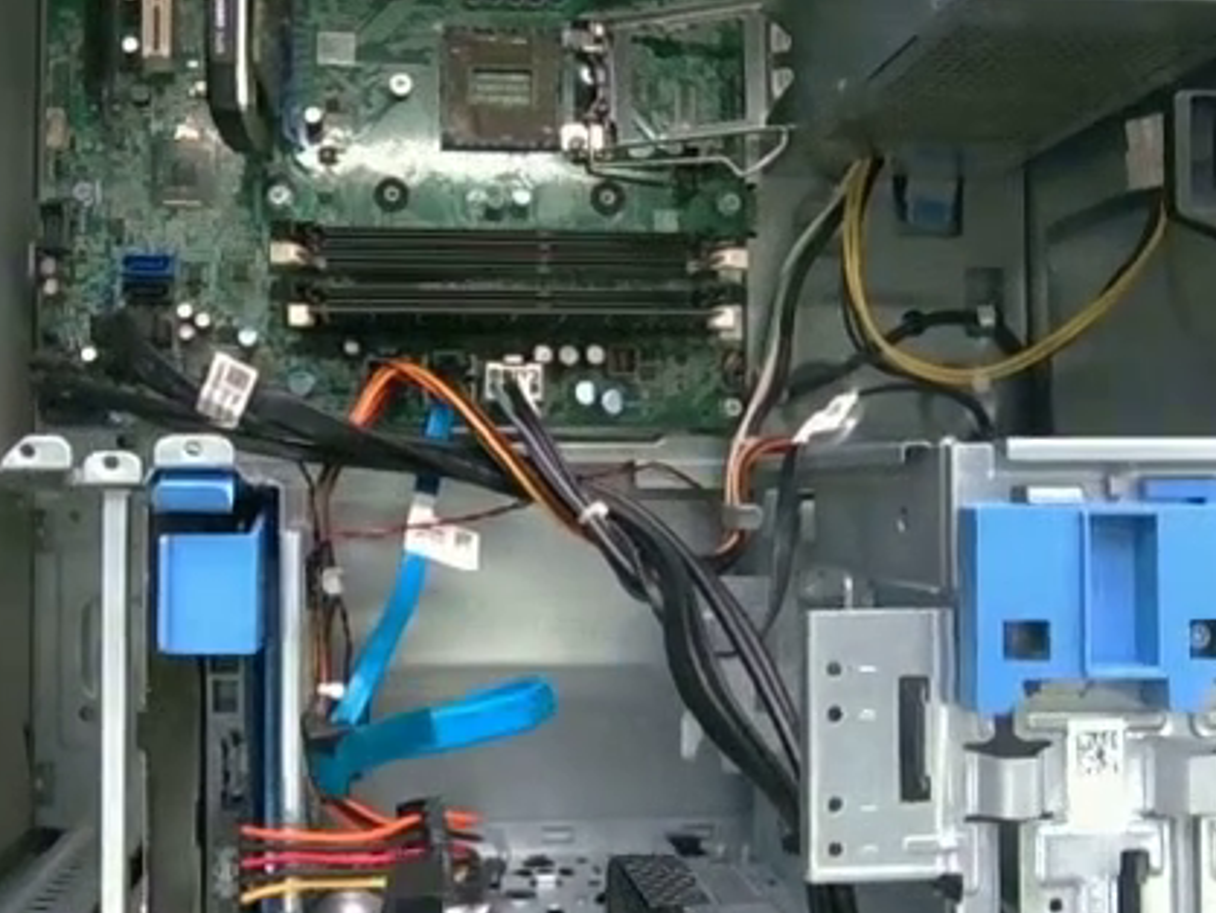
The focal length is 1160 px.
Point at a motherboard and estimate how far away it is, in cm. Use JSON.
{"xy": [411, 30], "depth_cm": 40.2}
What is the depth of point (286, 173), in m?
0.398
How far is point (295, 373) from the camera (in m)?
0.393
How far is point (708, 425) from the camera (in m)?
0.405
